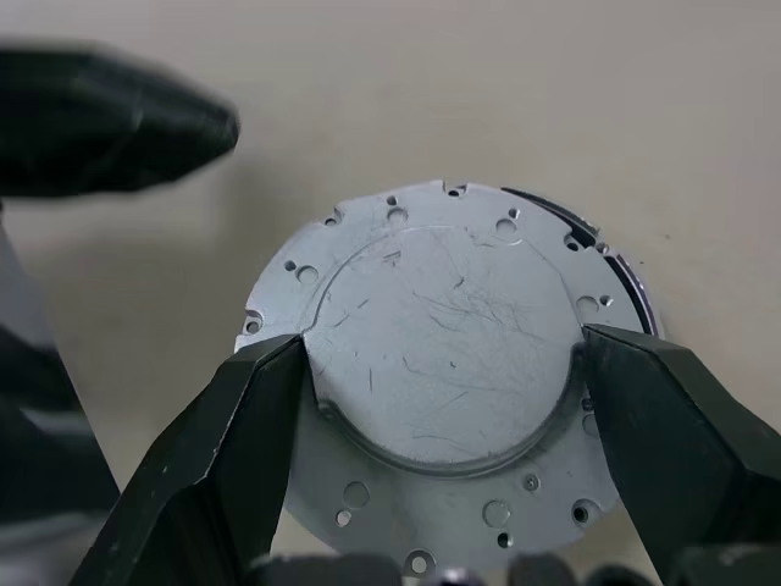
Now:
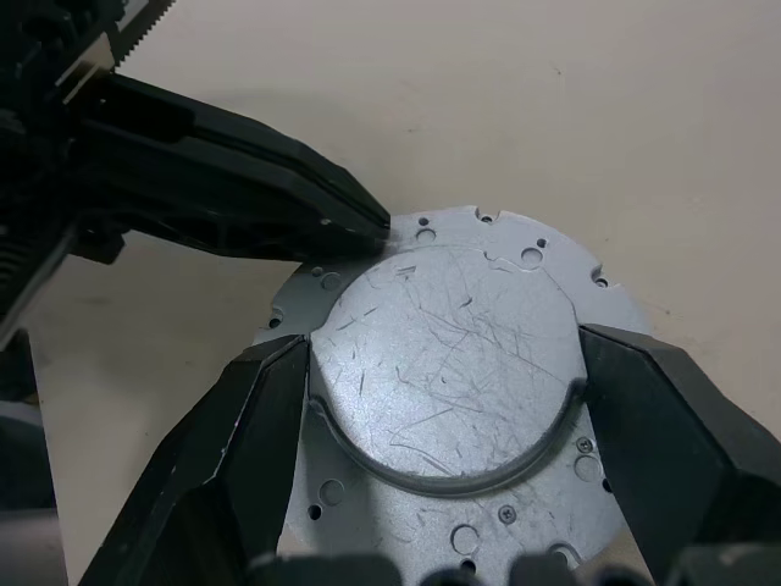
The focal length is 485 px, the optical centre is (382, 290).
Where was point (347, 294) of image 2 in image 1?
moved
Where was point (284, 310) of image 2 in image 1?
moved
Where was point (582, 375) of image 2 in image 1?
moved
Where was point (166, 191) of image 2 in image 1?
moved
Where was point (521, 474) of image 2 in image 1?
moved
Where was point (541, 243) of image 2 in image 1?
moved
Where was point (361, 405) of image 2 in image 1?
moved
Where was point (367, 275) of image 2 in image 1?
moved
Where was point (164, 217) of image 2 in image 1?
moved
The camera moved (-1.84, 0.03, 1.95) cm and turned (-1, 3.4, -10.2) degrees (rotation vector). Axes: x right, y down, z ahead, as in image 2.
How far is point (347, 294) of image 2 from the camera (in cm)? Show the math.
In image 1: it moved, so can't triangulate
Depth by eye ~ 11.1 cm
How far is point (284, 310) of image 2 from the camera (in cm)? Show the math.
In image 1: it moved, so can't triangulate
Depth by eye ~ 11.1 cm
